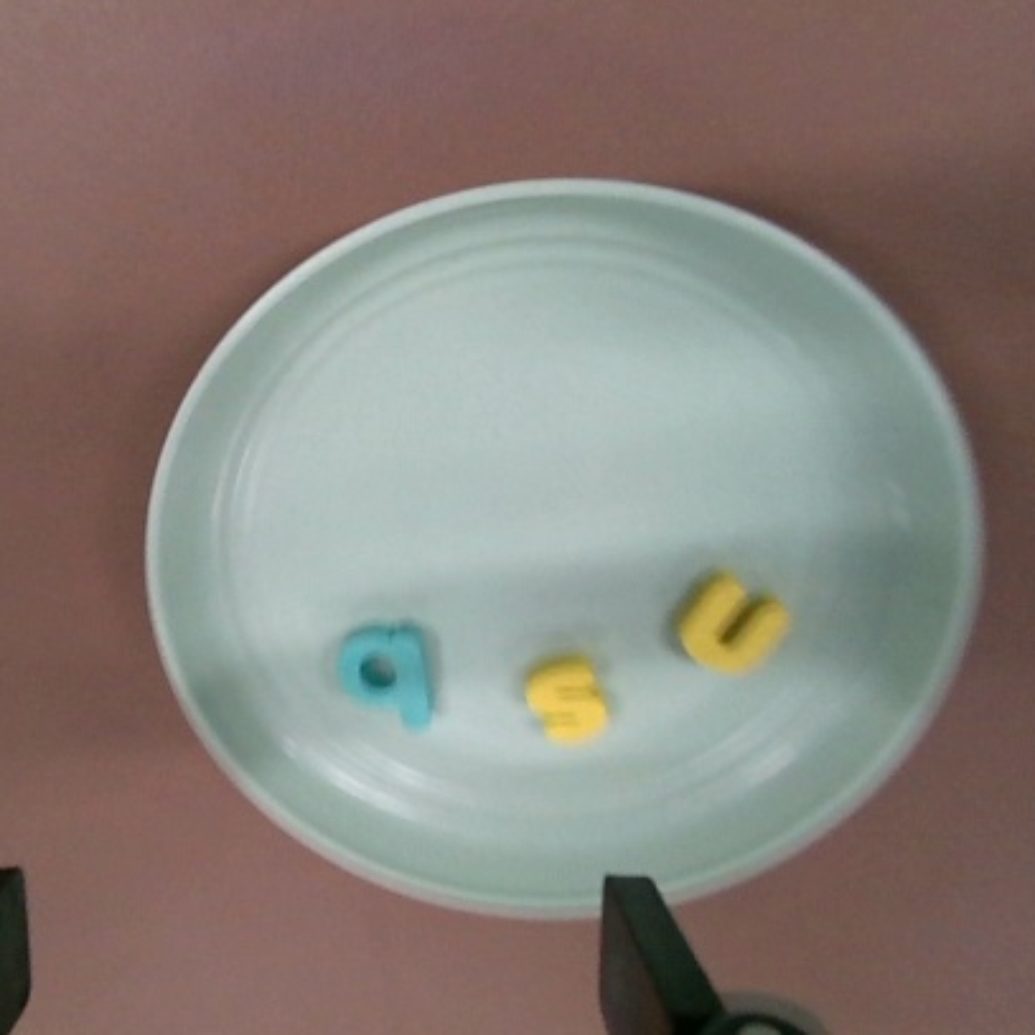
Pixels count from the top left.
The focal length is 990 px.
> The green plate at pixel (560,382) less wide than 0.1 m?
No.
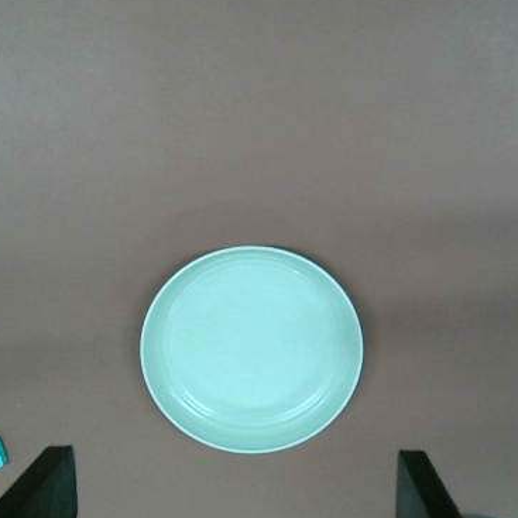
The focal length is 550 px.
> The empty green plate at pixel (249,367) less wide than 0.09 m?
No.
